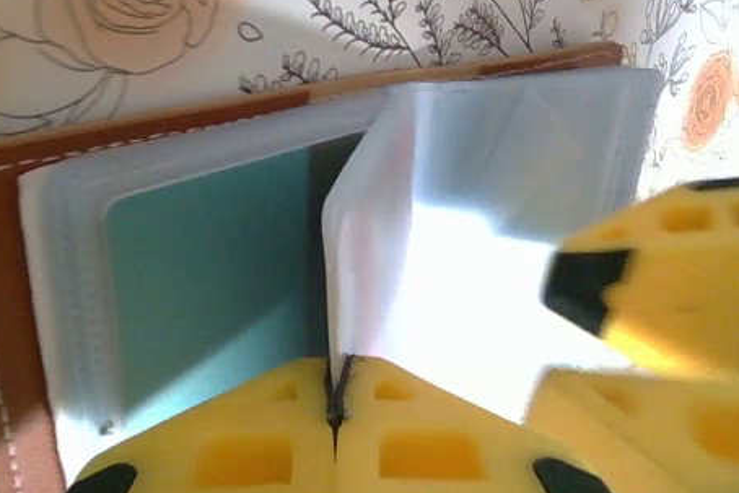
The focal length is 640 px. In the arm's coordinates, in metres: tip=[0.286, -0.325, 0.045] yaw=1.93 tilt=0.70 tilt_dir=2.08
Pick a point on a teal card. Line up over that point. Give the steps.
Teal card: pixel (215, 253)
Going straight down, the gripper lands at: (244, 321)
Offset right in the image ≈ -0.004 m
Offset up in the image ≈ 0.015 m
Image right, in the arm's axes = (cos(yaw), sin(yaw)) = (cos(1.93), sin(1.93)) = (-0.352, 0.936)
Image up, in the arm's axes = (-sin(yaw), cos(yaw)) = (-0.936, -0.352)
Move = offset right × image right + offset up × image up = -0.004 × (-0.352, 0.936) + 0.015 × (-0.936, -0.352) = (-0.013, -0.009) m
Goal = tip + move = (0.286, -0.325) + (-0.013, -0.009) = (0.273, -0.334) m
Distance to move = √((-0.013)² + (-0.009)²) = 0.016 m
Already lined up (within 0.02 m)? 0.016 < 0.02, so yes
